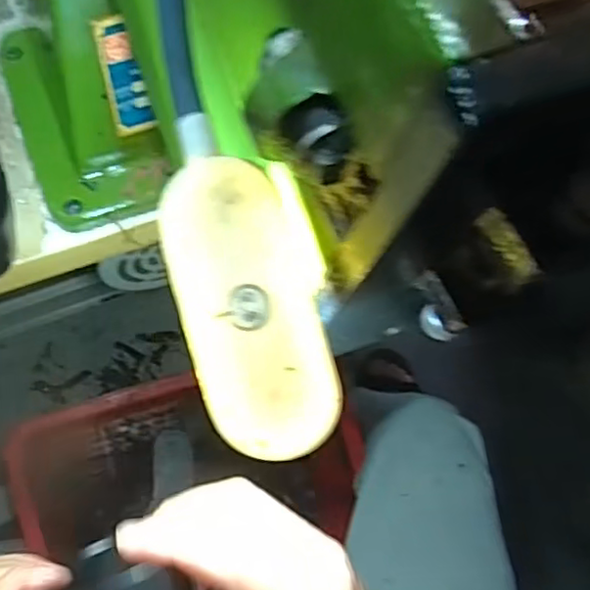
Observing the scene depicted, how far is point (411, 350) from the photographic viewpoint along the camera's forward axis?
1217 millimetres

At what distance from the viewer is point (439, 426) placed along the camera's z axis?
0.681 meters

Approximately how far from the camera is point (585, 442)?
41.63 inches

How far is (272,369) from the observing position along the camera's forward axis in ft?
0.561

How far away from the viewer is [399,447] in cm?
67.0

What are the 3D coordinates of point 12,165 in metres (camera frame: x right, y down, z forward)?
(-0.223, -0.100, 0.477)

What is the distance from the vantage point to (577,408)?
1060mm

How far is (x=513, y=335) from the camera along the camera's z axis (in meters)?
1.089

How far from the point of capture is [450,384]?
118.3cm

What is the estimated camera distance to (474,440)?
2.225 feet
